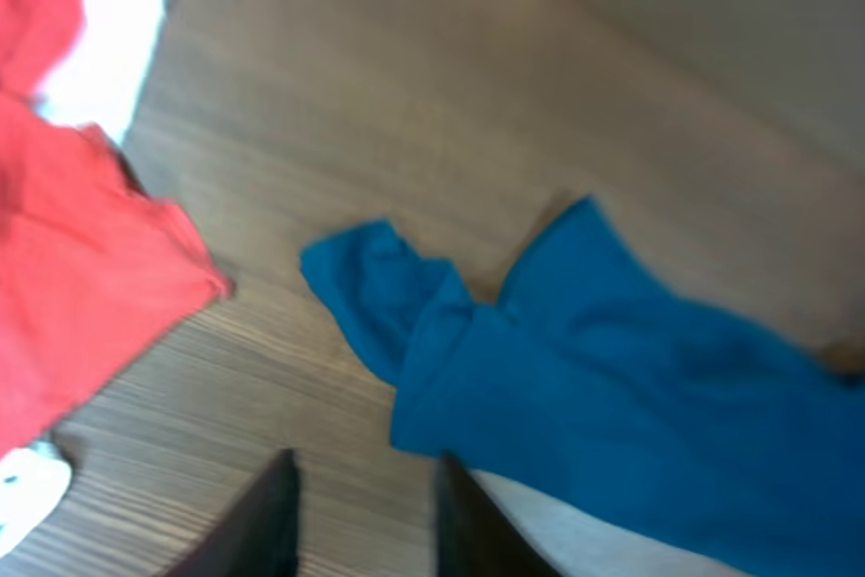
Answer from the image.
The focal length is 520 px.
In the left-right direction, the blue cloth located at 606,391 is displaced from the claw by 0.188 m right.
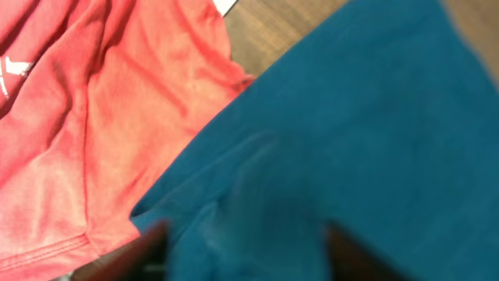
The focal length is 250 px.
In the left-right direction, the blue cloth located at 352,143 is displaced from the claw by 0.086 m right.
